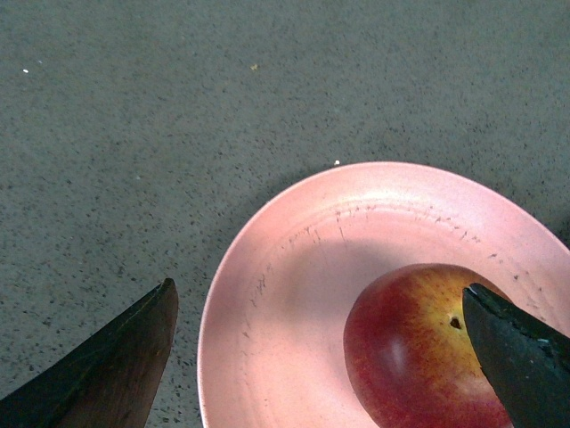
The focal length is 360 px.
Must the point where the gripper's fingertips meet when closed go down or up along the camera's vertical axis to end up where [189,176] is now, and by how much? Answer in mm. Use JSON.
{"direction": "up", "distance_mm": 51}

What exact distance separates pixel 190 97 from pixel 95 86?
0.258ft

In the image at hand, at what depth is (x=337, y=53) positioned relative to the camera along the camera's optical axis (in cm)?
32.9

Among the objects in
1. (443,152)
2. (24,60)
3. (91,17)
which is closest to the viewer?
(443,152)

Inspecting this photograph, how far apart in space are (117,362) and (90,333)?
14.9cm

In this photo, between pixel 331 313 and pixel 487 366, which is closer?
pixel 487 366

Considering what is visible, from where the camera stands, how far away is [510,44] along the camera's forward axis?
35.3 centimetres

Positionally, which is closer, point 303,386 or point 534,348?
point 534,348

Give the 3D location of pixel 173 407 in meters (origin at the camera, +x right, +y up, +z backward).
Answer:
(-0.057, -0.097, -0.182)

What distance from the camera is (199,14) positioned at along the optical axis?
346 mm

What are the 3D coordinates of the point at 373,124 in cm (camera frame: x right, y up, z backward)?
(7.2, 7.6, -28.7)

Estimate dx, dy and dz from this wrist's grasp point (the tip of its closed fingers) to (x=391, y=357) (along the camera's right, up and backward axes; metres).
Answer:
(0.032, -0.032, -0.034)

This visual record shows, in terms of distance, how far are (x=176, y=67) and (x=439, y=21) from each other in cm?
27.1

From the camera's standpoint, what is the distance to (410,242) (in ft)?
0.763

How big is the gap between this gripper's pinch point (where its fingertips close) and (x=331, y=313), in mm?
114

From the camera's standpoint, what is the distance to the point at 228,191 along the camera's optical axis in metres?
0.247

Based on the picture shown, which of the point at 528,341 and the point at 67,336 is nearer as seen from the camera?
the point at 528,341

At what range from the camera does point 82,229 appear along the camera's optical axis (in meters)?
0.227

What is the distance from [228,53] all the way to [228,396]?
0.912 feet

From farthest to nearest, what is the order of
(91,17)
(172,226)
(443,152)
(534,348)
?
(91,17) → (443,152) → (172,226) → (534,348)

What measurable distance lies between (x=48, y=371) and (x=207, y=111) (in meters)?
0.245

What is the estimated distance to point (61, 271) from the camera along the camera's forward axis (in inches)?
8.38

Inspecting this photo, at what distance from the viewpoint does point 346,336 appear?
0.554 feet

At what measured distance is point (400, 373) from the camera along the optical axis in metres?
0.132

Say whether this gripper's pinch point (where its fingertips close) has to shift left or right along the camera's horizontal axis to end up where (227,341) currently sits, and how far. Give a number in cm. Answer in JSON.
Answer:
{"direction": "left", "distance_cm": 3.9}

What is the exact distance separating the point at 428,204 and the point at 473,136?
95 mm

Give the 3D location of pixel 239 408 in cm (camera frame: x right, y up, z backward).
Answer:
(-2.2, -9.4, -17.5)
